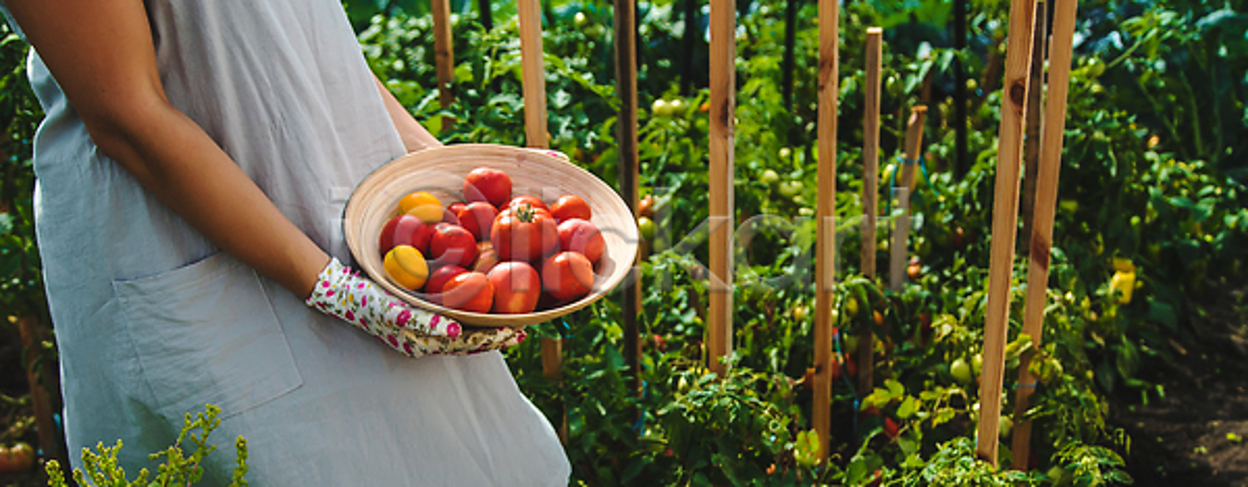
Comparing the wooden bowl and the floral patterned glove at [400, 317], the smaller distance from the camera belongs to the floral patterned glove.
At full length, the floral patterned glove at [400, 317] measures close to 0.23 metres.
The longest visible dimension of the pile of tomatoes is 0.27 metres.
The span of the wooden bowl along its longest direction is 0.37 metres.
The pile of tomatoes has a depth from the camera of 1.57 metres.
